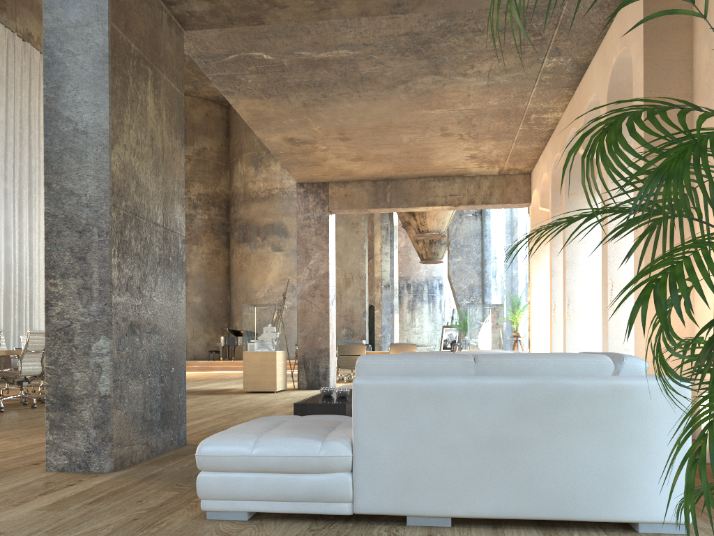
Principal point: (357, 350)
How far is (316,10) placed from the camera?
179 inches

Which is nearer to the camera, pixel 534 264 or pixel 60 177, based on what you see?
pixel 60 177

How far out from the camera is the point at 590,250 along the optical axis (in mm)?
8027

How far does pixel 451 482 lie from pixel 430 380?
431mm

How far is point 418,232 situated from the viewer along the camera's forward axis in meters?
15.7

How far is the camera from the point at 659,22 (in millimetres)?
4979

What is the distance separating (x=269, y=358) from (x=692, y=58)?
7455 millimetres

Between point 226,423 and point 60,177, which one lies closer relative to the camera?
point 60,177

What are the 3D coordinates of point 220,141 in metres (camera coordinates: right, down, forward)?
(-5.99, -9.21, 26.94)

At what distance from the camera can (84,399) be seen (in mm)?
3762

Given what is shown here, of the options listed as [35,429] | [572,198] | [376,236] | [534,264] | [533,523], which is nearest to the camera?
[533,523]

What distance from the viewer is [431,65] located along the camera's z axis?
673 cm

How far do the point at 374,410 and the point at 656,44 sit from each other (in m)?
4.34

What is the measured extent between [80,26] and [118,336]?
6.27 feet

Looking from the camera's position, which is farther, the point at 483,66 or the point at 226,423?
the point at 483,66

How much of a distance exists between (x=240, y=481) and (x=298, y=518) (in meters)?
0.30

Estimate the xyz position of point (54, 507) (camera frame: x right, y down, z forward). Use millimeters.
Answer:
(-1436, 742, 2904)

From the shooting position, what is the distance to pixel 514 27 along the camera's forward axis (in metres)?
5.94

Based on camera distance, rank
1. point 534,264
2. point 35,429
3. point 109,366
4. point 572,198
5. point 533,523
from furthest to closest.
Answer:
point 534,264, point 572,198, point 35,429, point 109,366, point 533,523

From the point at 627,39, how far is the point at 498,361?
4.31 meters

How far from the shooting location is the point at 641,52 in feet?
16.5

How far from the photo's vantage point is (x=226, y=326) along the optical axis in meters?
27.2

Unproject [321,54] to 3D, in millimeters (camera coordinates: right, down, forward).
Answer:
(-379, -3121, 6464)
